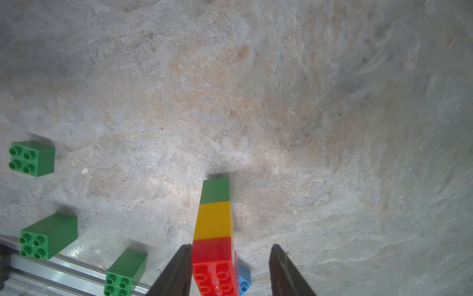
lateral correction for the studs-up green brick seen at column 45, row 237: left
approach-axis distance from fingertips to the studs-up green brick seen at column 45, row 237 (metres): 0.071
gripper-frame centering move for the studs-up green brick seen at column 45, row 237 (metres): left by 0.219, down by 0.080
